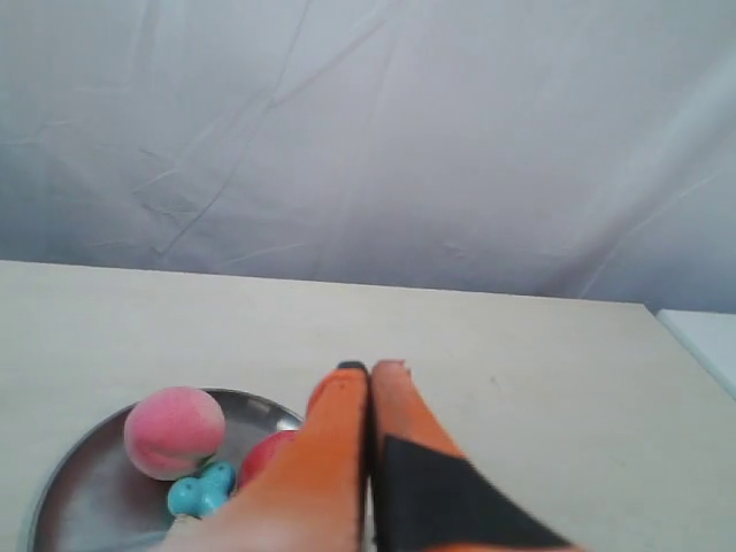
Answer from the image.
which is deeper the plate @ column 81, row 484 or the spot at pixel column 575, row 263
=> the spot at pixel column 575, row 263
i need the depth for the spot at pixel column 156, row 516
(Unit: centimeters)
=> 46.7 cm
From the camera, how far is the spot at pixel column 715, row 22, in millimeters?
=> 830 mm
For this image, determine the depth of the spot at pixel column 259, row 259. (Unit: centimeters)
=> 90.1 cm
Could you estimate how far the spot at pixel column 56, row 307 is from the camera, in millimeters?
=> 610 mm
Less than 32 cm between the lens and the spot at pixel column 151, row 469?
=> no
